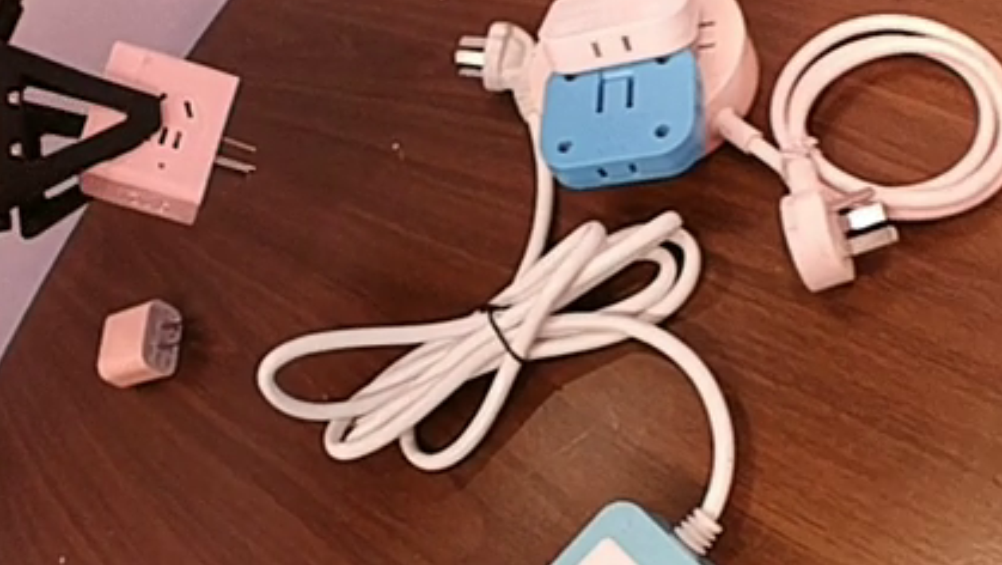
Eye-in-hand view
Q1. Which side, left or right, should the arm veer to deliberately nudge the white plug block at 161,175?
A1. left

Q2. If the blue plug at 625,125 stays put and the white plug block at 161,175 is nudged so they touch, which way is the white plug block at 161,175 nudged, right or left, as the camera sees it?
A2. right

